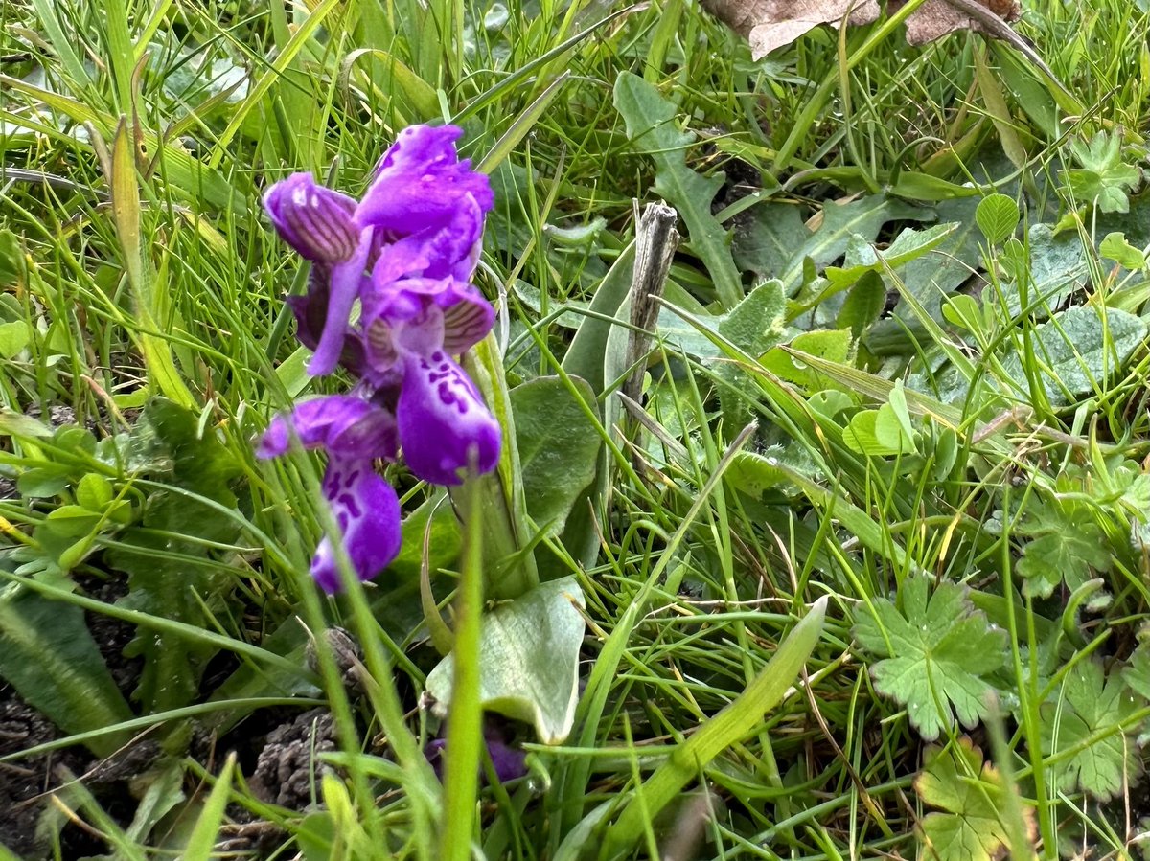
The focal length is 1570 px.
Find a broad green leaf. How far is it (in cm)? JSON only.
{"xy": [720, 733], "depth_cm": 22.9}
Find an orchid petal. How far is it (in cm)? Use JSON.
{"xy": [333, 429], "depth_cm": 23.0}
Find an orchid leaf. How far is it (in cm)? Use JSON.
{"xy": [527, 660], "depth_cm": 24.4}
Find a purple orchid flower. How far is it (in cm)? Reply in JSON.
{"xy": [389, 336], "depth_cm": 23.0}
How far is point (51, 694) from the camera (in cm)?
25.9
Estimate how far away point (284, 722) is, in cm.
26.6
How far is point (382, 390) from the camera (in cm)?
23.5
